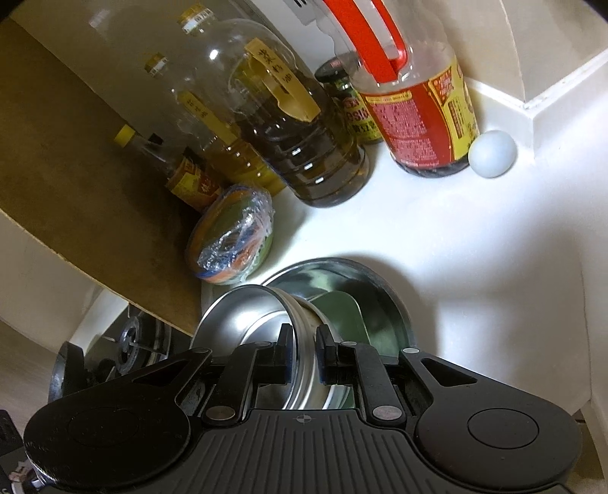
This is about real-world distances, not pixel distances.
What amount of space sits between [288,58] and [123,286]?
29.4cm

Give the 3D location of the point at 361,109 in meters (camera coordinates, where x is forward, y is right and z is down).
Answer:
(0.315, 0.073, -0.191)

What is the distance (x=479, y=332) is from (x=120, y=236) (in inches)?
15.16

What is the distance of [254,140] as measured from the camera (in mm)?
285

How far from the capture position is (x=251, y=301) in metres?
0.189

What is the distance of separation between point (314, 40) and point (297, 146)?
0.175 metres

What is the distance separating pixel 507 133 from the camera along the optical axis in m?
0.212

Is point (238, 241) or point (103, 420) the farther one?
point (238, 241)

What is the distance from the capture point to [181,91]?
11.83 inches

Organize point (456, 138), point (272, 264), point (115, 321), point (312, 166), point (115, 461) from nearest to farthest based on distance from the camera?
point (115, 461) < point (456, 138) < point (312, 166) < point (272, 264) < point (115, 321)

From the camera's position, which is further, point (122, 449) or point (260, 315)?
point (260, 315)

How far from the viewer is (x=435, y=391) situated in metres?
0.062

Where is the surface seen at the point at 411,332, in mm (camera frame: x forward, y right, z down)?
(192, 79, 51)

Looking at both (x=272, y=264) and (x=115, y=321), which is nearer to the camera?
(x=272, y=264)

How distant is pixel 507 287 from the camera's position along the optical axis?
0.624ft

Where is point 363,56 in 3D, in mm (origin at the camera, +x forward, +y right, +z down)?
(180, 48, -164)

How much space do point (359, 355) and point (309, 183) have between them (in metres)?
0.270

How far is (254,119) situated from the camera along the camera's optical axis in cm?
26.8

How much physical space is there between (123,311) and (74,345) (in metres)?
0.220

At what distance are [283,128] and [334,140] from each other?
0.200 feet

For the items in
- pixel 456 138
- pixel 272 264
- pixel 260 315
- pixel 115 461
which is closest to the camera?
pixel 115 461

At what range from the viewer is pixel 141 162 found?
39.9 centimetres

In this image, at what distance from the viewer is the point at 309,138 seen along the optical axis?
28.6cm
